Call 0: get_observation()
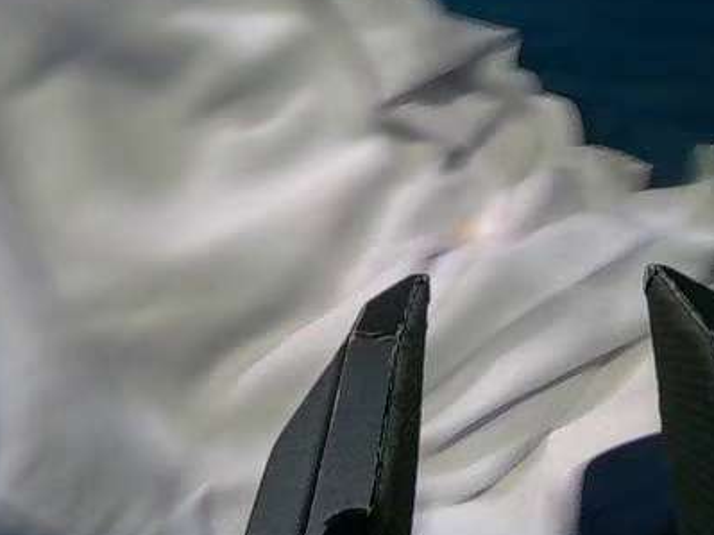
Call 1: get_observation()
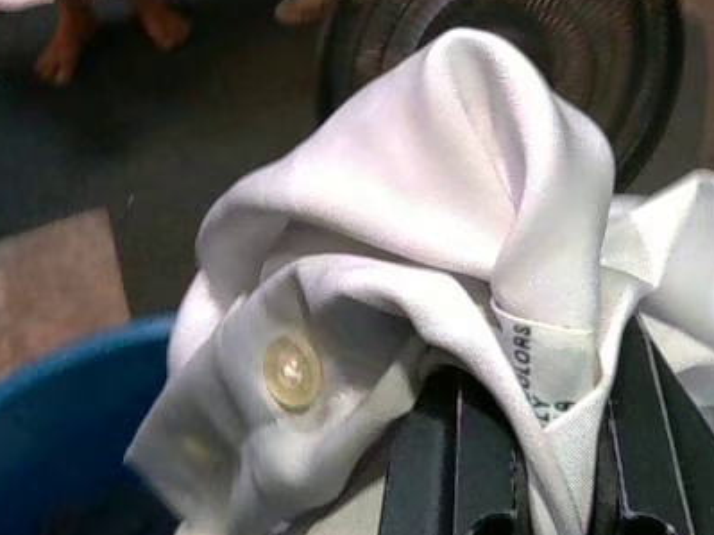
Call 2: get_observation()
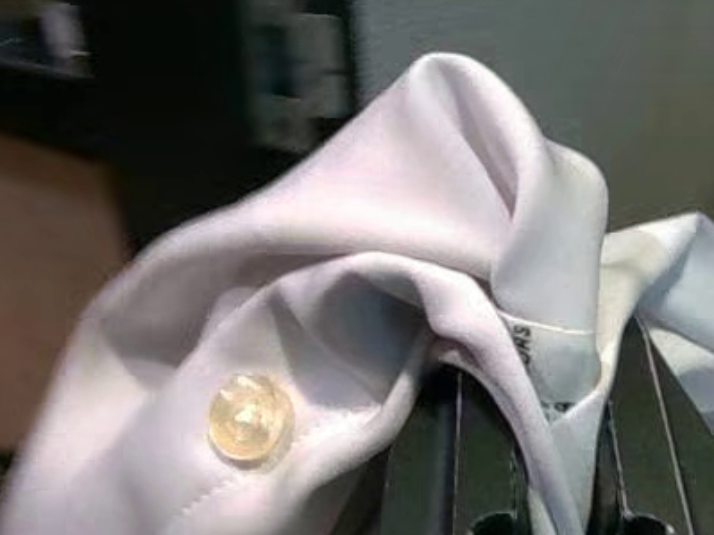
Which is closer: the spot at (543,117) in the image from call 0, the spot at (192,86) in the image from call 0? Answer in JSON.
{"estimate": "spot at (192,86) in the image from call 0"}
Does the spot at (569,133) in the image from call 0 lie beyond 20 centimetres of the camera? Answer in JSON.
{"estimate": true}
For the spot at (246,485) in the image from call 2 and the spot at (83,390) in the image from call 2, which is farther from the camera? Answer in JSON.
{"estimate": "spot at (83,390) in the image from call 2"}
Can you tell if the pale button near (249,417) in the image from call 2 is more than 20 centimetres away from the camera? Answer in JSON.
{"estimate": false}
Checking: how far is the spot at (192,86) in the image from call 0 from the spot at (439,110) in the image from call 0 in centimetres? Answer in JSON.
{"estimate_cm": 10.3}
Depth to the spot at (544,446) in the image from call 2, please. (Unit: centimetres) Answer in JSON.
{"estimate_cm": 6.9}
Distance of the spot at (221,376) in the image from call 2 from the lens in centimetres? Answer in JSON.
{"estimate_cm": 9.6}
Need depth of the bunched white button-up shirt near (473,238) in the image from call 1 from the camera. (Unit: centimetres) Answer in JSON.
{"estimate_cm": 8.8}
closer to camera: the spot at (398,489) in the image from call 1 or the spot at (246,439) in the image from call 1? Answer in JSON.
{"estimate": "spot at (398,489) in the image from call 1"}
